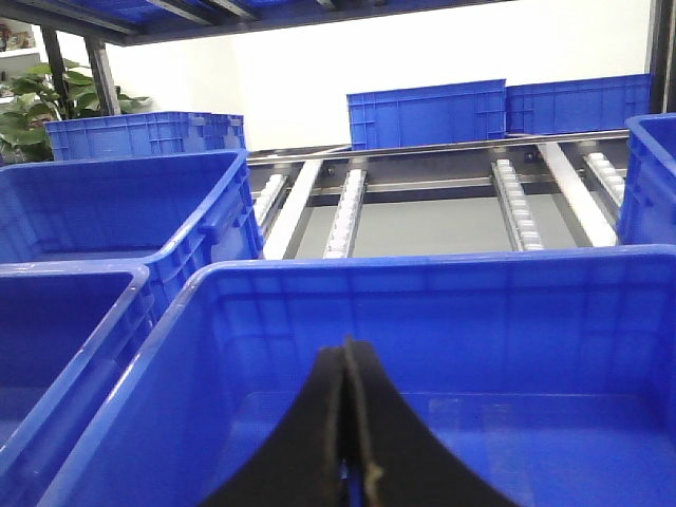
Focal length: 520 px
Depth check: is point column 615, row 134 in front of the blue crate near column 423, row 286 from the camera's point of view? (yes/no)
No
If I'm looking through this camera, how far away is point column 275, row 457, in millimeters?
72 mm
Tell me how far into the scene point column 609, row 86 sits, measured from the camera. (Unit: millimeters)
1650 mm
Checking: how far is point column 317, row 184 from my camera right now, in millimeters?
1092 mm
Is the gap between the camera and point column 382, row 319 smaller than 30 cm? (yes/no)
No
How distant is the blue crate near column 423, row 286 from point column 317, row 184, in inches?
25.9 in
